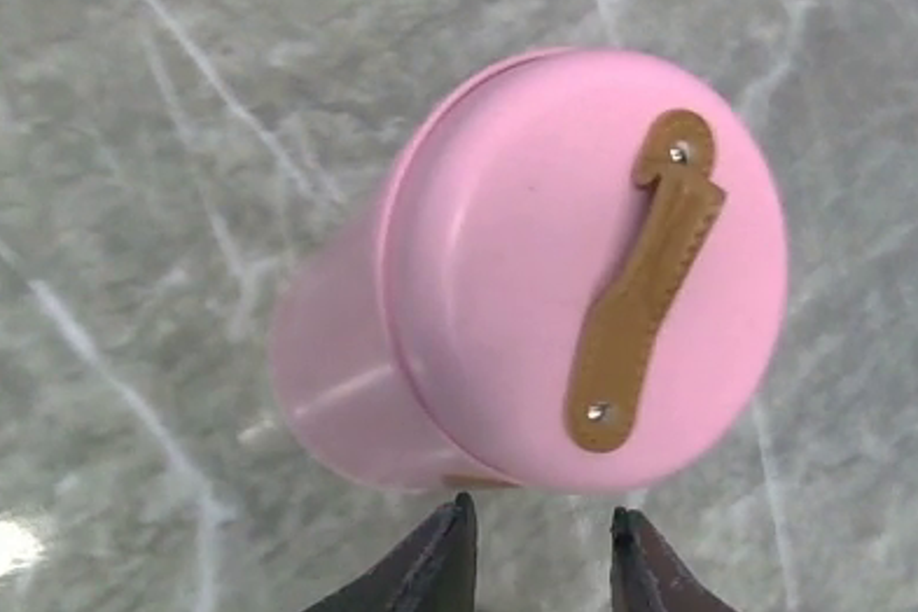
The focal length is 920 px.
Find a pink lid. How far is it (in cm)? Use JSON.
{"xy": [517, 206], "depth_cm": 19.7}
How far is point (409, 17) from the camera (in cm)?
37.8
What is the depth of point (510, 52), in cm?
39.9
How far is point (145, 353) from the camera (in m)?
0.32
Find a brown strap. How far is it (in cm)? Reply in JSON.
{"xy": [678, 155], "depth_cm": 21.4}
